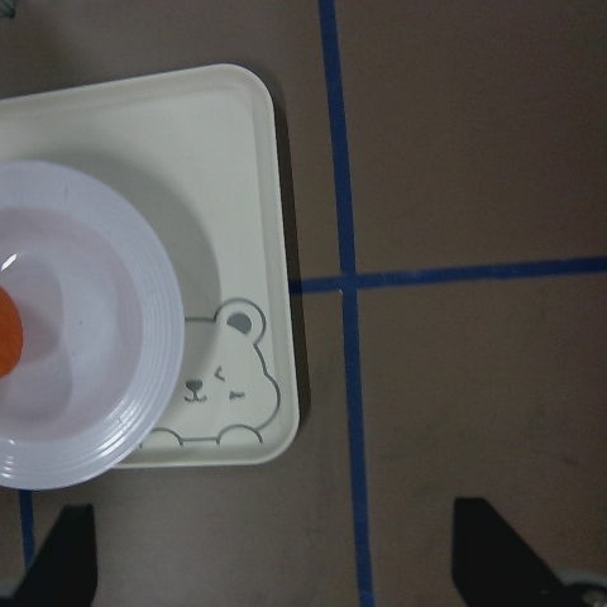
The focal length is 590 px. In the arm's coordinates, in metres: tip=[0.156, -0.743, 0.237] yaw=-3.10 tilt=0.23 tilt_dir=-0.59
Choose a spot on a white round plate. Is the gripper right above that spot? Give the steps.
White round plate: pixel (34, 228)
Where the gripper would land: (313, 396)
Error right in the picture ≈ -0.188 m
Error up in the picture ≈ 0.120 m
Picture right, in the arm's axes = (cos(yaw), sin(yaw)) = (cos(-3.10), sin(-3.10)) = (-0.999, -0.042)
Picture up, in the arm's axes = (-sin(yaw), cos(yaw)) = (0.042, -0.999)
Move = error right × picture right + error up × picture up = -0.188 × (-0.999, -0.042) + 0.120 × (0.042, -0.999) = (0.193, -0.112) m
Target = tip + move = (0.156, -0.743) + (0.193, -0.112) = (0.349, -0.855) m
Length of the move = √(0.193² + (-0.112)²) = 0.223 m
Lined up (within 0.02 m)? 0.223 ≥ 0.02, so no
